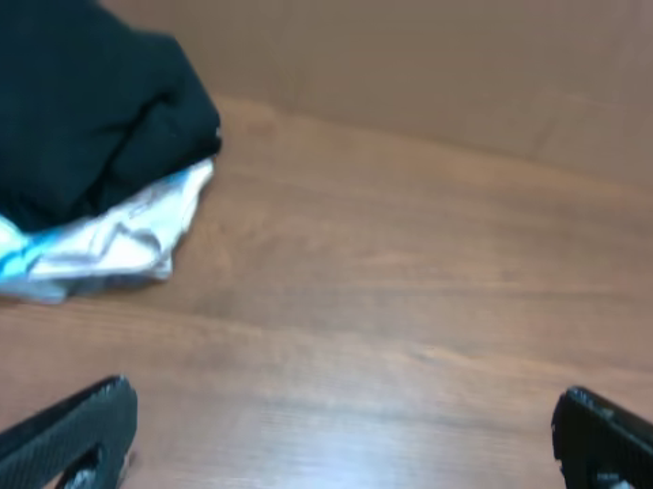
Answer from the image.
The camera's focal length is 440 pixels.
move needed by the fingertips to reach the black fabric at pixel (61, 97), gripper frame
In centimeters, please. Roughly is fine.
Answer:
The move that takes the tool tip to the black fabric, in its own frame, is 23 centimeters left, 3 centimeters up and 29 centimeters forward.
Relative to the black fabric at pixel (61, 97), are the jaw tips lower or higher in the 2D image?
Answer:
In the 2D image, the jaw tips appear lower than the black fabric at pixel (61, 97).
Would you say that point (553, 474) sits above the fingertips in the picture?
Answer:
No.
